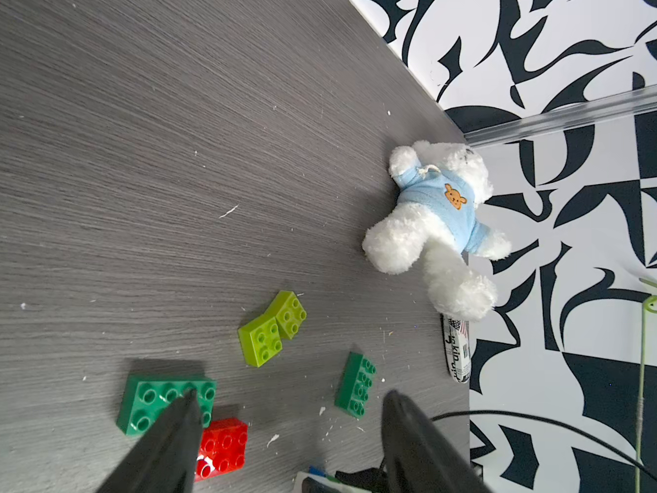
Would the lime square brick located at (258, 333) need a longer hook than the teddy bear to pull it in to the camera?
no
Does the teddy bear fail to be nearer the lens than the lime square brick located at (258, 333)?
yes
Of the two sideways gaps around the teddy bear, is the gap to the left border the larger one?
yes
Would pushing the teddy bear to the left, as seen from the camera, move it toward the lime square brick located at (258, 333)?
yes
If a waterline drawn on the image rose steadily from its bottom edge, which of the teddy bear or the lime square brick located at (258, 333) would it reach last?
the teddy bear
